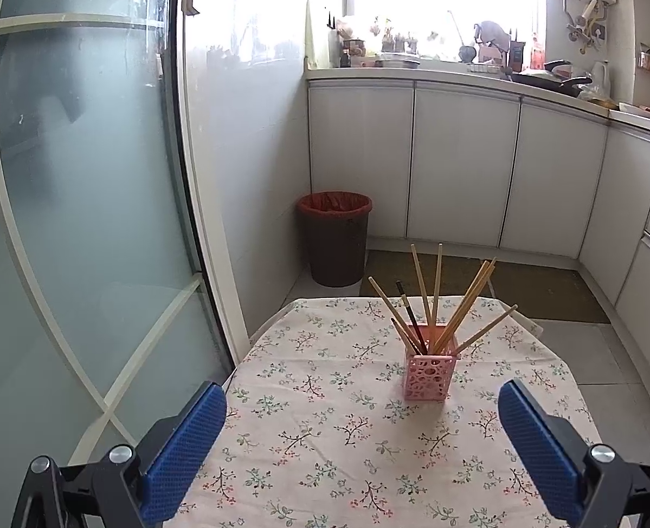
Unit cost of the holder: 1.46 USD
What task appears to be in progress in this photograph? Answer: A gripper appears to be approaching items on a table, possibly to pick one up.
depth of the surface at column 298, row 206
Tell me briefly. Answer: The camera is 116.2 cm from the surface at column 298, row 206.
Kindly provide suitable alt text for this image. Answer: A gripper faces a pink holder of sticks on a floral-covered table in a kitchen.
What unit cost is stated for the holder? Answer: The stated unit cost of the holder is 1.46 USD.
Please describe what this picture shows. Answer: The picture shows two blue-padded gripper fingers facing a pink perforated holder of thin sticks on a floral-patterned tablecloth, with a bin, white cabinets and a cluttered countertop in the background.
